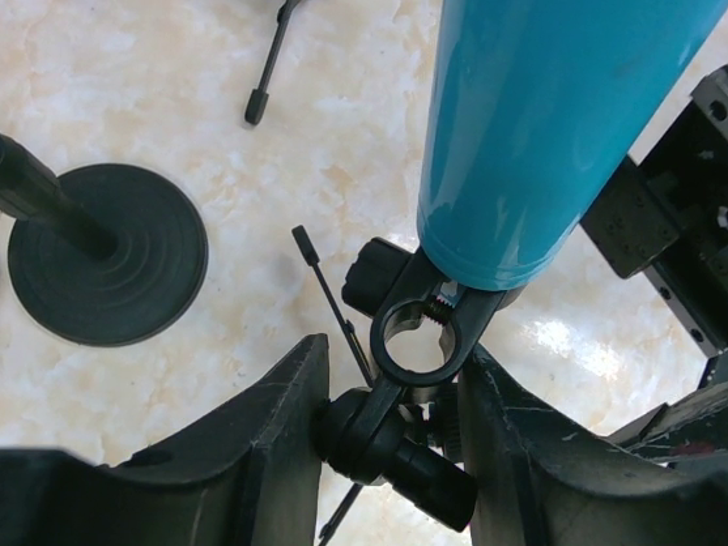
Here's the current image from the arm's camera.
**Question:** Depth-wise, which is further back, the spot at pixel (195, 276) or the light blue microphone at (560, 101)?
**Answer:** spot at pixel (195, 276)

**Question:** How far is the light blue microphone at (560, 101) away from the tripod stand at (403, 459) in cm? Number only.
**Answer:** 7.3

**Question:** From this vantage point, how far off is the tripod stand at (403, 459) in cm? Number only.
**Answer:** 11.1

**Question:** Distance of the spot at pixel (263, 307) from the lens in cm? Number only.
**Answer:** 34.8

**Question:** How far from the camera would you say the spot at pixel (4, 417) is in cm? Number only.
**Answer:** 32.1

